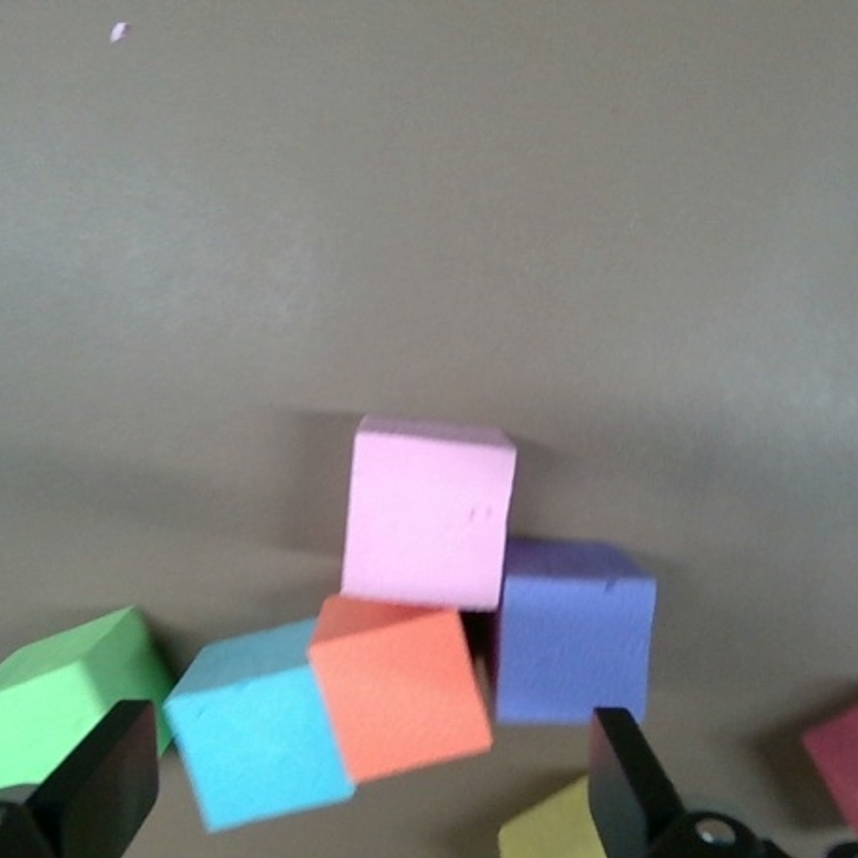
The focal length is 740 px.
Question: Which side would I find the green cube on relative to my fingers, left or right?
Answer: I'd say left.

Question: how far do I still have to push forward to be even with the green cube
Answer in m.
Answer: Estimated 0.121 m.

